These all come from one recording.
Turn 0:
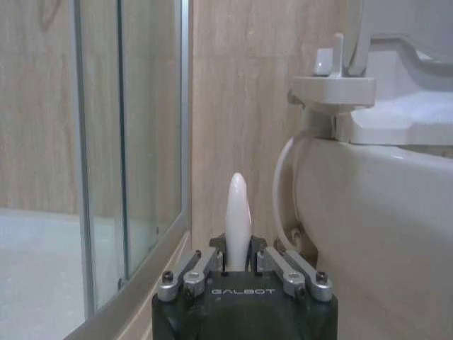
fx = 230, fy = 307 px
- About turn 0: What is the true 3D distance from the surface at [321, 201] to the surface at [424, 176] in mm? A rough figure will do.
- 230 millimetres.
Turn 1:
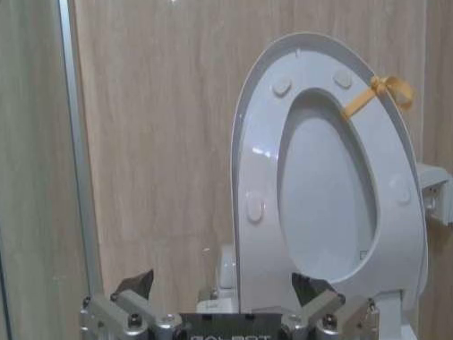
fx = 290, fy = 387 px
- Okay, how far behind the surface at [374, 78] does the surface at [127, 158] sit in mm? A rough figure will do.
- 245 millimetres.
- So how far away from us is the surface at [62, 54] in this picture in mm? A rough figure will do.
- 796 millimetres.
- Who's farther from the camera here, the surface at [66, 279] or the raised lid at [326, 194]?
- The surface at [66, 279].
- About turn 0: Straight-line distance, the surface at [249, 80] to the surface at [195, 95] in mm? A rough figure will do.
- 188 millimetres.
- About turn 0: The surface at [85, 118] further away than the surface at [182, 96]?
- Nope.
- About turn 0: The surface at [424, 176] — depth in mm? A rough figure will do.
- 264 millimetres.
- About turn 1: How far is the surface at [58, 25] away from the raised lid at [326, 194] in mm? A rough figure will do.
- 786 millimetres.
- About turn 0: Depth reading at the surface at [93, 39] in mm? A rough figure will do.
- 388 millimetres.
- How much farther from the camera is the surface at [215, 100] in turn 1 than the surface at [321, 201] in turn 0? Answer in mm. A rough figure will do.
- 395 millimetres.
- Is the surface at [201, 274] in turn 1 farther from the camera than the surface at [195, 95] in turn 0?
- Yep.
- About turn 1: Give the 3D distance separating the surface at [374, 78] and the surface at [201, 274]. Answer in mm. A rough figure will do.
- 625 millimetres.
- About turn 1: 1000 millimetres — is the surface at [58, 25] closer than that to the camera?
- Yep.
